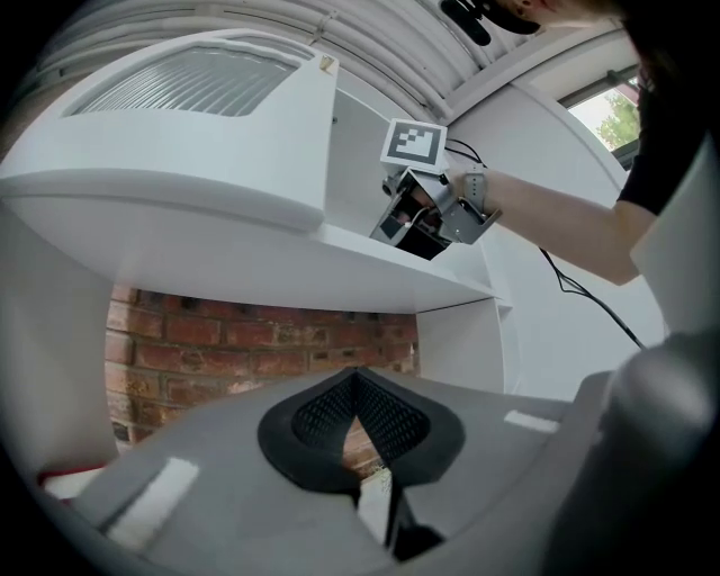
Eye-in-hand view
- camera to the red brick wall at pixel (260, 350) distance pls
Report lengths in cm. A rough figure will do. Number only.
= 31
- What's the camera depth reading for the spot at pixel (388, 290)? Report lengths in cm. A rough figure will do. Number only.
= 22
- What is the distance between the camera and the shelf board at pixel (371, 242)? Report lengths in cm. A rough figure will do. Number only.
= 12
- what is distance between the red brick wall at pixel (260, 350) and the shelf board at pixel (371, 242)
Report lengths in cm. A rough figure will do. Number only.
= 33
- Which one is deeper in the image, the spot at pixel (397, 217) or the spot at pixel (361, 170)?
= spot at pixel (361, 170)
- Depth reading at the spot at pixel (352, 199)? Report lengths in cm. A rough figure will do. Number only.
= 46
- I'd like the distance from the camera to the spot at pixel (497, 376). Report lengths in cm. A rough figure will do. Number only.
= 28
